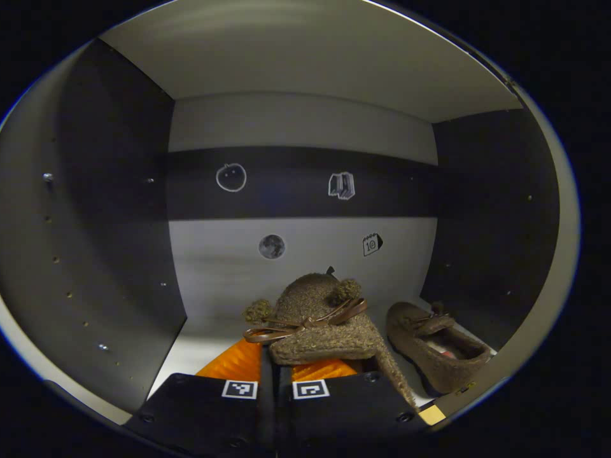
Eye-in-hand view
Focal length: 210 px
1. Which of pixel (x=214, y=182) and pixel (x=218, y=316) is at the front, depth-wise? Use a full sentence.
Comparing how far pixel (x=214, y=182) and pixel (x=218, y=316) are from the camera, the nearer is pixel (x=214, y=182).
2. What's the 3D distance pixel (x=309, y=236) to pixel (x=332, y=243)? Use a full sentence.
The real-world distance between pixel (x=309, y=236) and pixel (x=332, y=243) is approximately 1.6 inches.
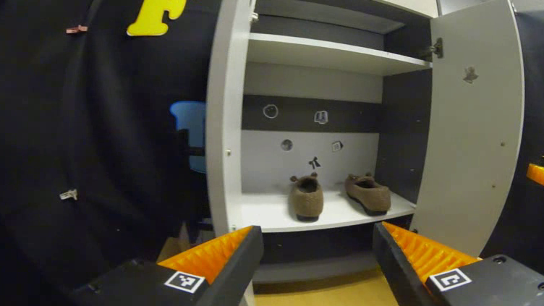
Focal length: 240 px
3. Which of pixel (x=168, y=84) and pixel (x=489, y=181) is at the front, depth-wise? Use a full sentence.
Comparing how far pixel (x=168, y=84) and pixel (x=489, y=181) are from the camera, the nearer is pixel (x=489, y=181).
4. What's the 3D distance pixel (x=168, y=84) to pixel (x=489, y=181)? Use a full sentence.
The real-world distance between pixel (x=168, y=84) and pixel (x=489, y=181) is approximately 42.3 inches.
